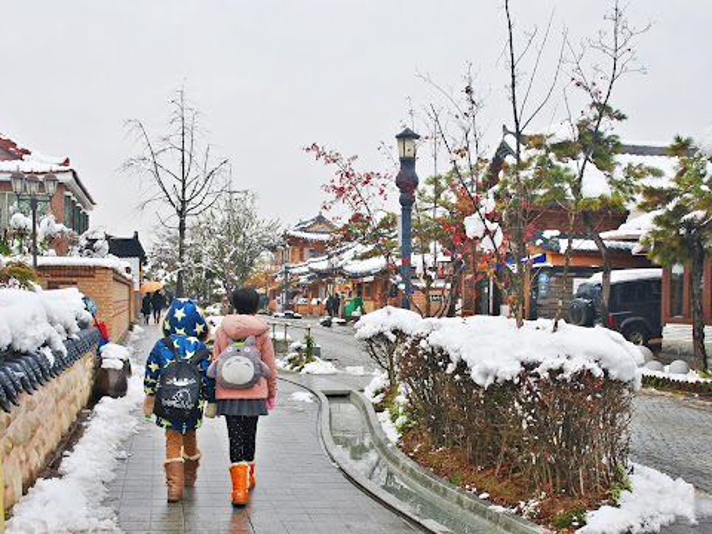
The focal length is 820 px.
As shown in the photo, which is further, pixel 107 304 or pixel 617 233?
pixel 617 233

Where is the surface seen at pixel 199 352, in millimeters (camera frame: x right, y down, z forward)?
(-1276, 695, 6644)

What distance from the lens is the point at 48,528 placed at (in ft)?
16.8

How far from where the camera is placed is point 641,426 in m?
11.3

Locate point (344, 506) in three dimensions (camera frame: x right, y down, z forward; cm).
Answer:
(-9, 195, 666)

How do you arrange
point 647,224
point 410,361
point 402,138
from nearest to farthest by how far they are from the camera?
point 410,361 < point 402,138 < point 647,224

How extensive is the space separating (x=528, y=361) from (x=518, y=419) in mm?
463

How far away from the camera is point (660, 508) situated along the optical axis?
19.6 feet

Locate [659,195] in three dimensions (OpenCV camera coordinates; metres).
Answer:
(6.14, -1.46, 16.67)

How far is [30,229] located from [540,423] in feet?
46.7

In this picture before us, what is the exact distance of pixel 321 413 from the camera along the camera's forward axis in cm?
1156

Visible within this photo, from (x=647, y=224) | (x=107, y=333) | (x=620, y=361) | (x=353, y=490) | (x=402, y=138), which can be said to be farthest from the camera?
(x=647, y=224)

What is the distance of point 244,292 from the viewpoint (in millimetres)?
6685

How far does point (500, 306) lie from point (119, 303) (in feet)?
53.7

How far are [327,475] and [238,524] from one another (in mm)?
2012

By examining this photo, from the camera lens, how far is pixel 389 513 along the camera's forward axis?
6517 mm

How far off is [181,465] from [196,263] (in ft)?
108

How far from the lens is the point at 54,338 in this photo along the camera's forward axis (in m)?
6.68

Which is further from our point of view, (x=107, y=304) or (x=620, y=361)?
(x=107, y=304)

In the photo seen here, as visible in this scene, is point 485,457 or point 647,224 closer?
point 485,457

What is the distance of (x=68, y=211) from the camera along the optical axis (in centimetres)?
2921

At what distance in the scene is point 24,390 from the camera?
18.2 feet

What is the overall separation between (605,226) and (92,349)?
23.1m
